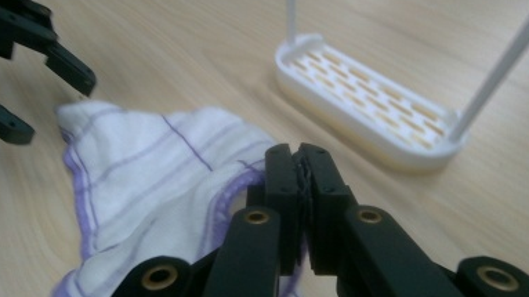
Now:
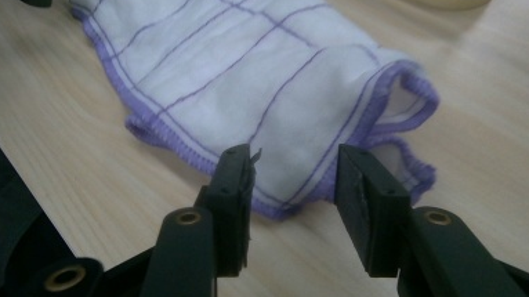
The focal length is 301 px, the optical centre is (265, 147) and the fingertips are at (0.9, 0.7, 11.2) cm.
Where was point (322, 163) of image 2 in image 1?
out of view
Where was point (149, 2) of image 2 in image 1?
[126, 139]
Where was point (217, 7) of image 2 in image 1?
[184, 154]
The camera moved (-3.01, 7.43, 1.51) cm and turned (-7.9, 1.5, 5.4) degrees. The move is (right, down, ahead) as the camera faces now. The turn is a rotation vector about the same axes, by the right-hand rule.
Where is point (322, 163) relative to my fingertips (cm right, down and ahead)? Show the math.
Match in image 1: out of view, so can't triangulate
Depth by eye ≈ 12.4 cm
Right of the camera = (x - centre x) · depth / focal length = (322 - 265) · 12.4 / 301 = 2.3 cm
Down from the camera = (y - centre y) · depth / focal length = (163 - 147) · 12.4 / 301 = 0.7 cm
Offset = (right, down, depth) - fingertips = (2.3, 0.7, 12.4) - (0.9, 0.7, 11.2) = (1.4, 0.0, 1.2) cm
If I closed now, would that point be between the fingertips? maybe
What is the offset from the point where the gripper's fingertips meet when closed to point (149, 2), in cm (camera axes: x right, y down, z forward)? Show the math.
Match in image 1: (126, 139)
Lens distortion: small
Corrected for the turn = (126, 139) rotated by (7.9, -1.5, -5.4) degrees = (113, 111)
Shift in y = 111 - 2 = 109 px
Pixels from centre = 111 - 147 = -36 px
Depth = (focal length · move down - pixels from centre · move ahead) / shift = (301 · 7.43 - (-36) · 1.51) / 109 = (2236.43 - (-54.36)) / 109 = 2290.79 / 109 = 21.0 cm
Right of the camera = (x - centre x) · depth / focal length = (149 - 265) · 21.0 / 301 = -8.1 cm
Down from the camera = (y - centre y) · depth / focal length = (2 - 147) · 21.0 / 301 = -10.1 cm
Offset = (right, down, depth) - fingertips = (-8.1, -10.1, 21.0) - (0.9, 0.7, 11.2) = (-9.0, -10.8, 9.8) cm
If I closed now, would that point be between the fingertips? no
